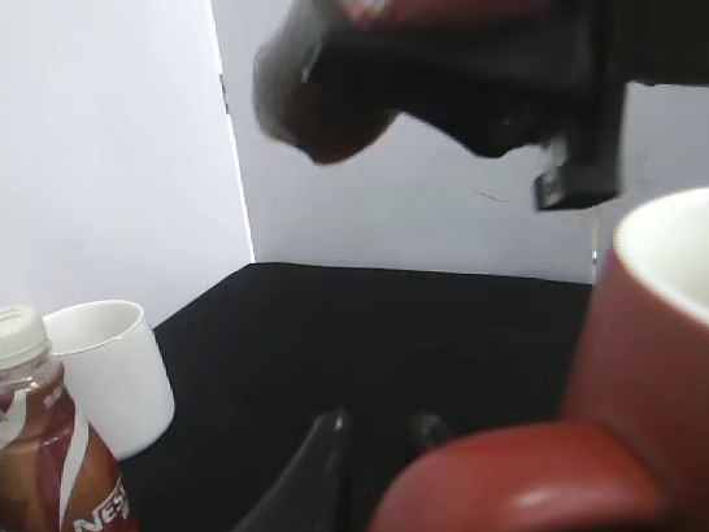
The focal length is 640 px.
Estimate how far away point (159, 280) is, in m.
0.638
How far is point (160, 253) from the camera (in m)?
0.639
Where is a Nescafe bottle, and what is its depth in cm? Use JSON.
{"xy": [46, 500], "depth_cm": 29.0}
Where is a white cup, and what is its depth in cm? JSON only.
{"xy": [111, 370], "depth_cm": 42.3}
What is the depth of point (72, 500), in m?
0.297
